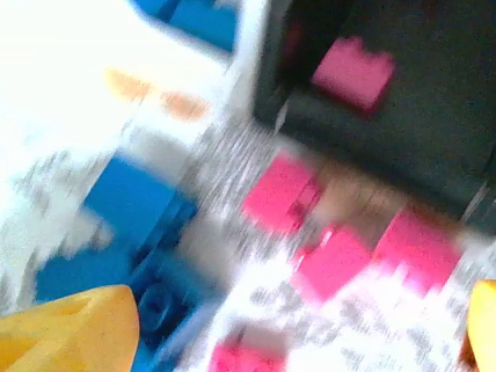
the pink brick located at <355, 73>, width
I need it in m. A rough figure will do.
0.03 m
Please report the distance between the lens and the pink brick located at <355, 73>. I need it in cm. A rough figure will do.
21 cm
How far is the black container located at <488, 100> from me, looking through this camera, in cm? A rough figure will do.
23 cm
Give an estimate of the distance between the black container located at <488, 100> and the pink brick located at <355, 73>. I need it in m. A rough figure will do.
0.07 m
